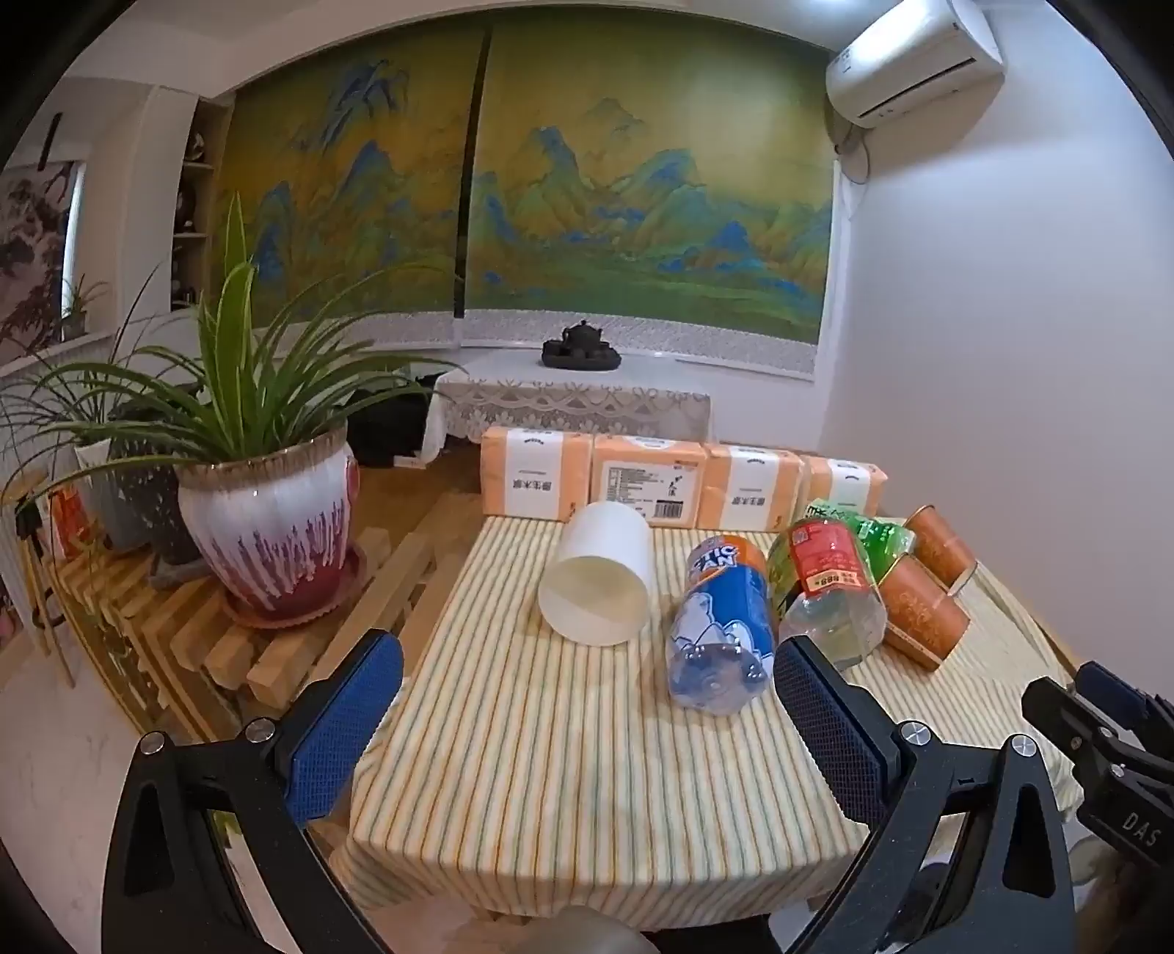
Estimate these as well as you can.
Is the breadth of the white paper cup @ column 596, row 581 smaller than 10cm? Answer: Yes.
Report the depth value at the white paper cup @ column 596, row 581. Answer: 28.9cm.
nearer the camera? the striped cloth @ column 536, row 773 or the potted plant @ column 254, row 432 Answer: The striped cloth.
